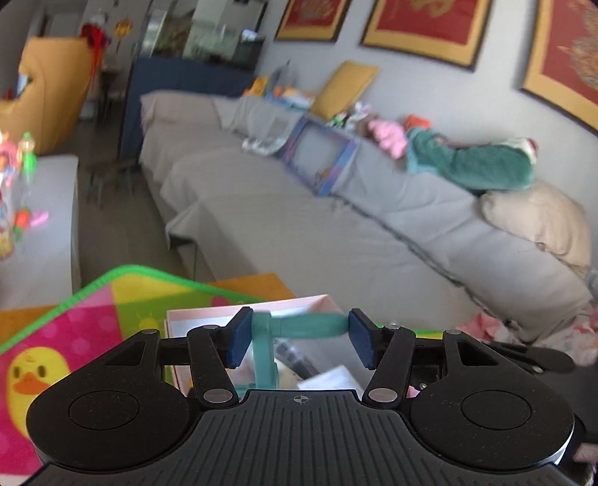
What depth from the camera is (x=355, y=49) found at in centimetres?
128.1

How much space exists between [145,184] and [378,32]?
1.69 meters

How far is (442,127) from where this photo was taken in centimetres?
101.8

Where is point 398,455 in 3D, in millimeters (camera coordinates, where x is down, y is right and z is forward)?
(40, 19, 40)

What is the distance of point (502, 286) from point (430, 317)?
14.74 inches

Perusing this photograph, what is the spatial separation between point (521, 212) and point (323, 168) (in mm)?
808

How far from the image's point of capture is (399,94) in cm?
114.4

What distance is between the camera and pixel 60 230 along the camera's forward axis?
20.15 inches

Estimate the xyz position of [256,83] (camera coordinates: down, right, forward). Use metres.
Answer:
(-1.263, -0.330, 1.895)

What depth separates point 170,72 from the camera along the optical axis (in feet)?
4.98

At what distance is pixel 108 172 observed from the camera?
140.1cm

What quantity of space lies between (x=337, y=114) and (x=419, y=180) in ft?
1.90

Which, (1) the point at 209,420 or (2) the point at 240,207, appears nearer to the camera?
(1) the point at 209,420

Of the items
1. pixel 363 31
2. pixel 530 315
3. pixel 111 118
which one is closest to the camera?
pixel 530 315

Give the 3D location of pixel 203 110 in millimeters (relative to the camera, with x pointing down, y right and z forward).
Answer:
(-911, -648, 1648)

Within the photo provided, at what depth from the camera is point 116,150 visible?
1.97 meters

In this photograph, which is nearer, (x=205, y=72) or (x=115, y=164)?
(x=115, y=164)

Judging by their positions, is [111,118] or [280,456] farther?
[111,118]

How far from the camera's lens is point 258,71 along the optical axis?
76.27 inches

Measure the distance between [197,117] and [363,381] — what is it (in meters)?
1.84

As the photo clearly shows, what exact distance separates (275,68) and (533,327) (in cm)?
217.0

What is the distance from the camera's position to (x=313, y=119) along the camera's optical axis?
1267mm

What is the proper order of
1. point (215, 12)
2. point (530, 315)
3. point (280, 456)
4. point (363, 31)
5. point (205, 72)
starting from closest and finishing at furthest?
point (280, 456) < point (530, 315) < point (363, 31) < point (205, 72) < point (215, 12)
